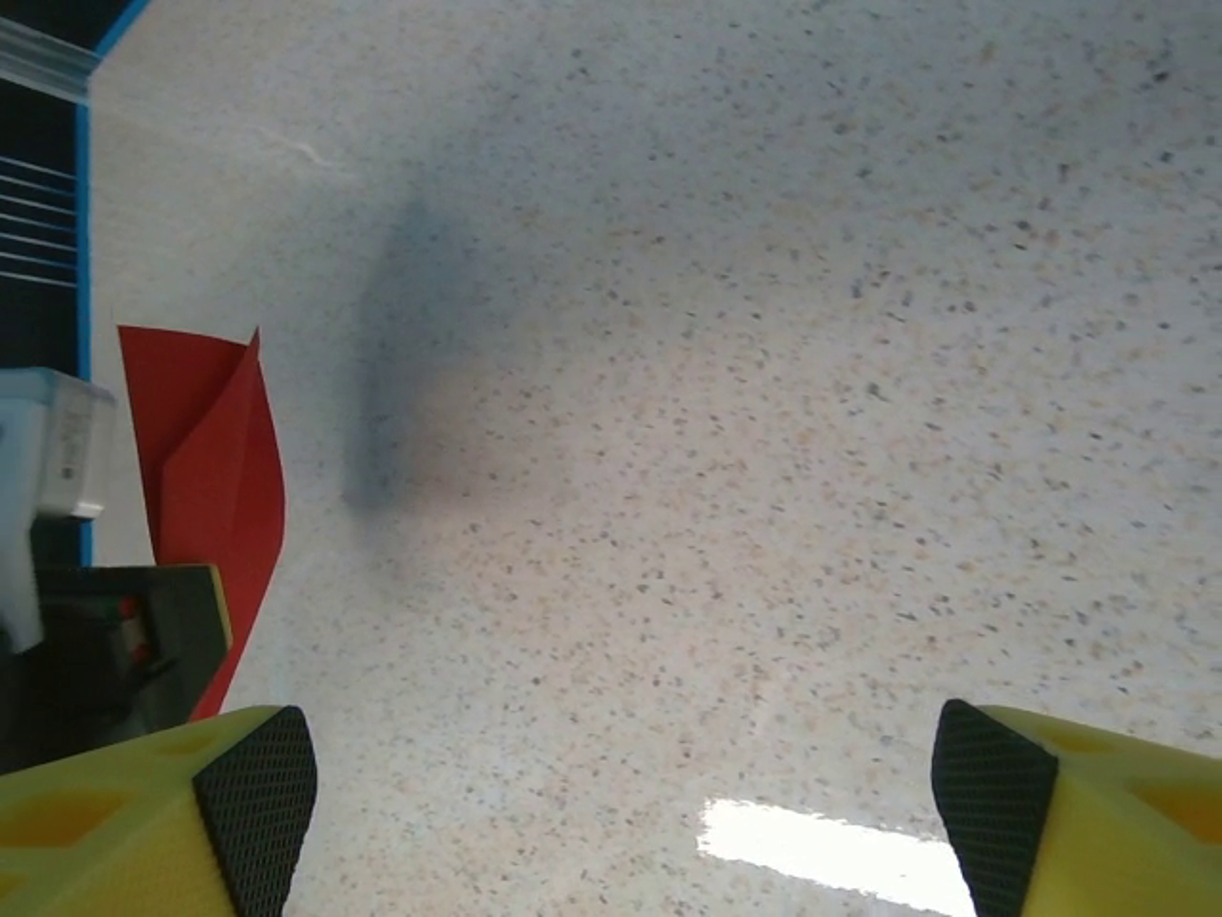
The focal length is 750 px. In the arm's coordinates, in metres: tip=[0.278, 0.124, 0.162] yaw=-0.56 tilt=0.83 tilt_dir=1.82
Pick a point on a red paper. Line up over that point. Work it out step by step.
Red paper: at (201, 415)
Where the gripper would land: (961, 616)
Offset right in the image: about -0.236 m
Offset up in the image: about 0.070 m
Image right, in the arm's axes = (cos(yaw), sin(yaw)) = (cos(-0.56), sin(-0.56)) = (0.847, -0.531)
Image up, in the arm's axes = (-sin(yaw), cos(yaw)) = (0.531, 0.847)
Move = offset right * image right + offset up * image up = -0.236 * (0.847, -0.531) + 0.070 * (0.531, 0.847) = (-0.163, 0.185) m
Goal = tip + move = (0.278, 0.124) + (-0.163, 0.185) = (0.115, 0.309) m
Distance to move = sqrt((-0.163)^2 + 0.185^2) = 0.247 m
Already lined up (within 0.02 m)? 0.247 >= 0.02, so no
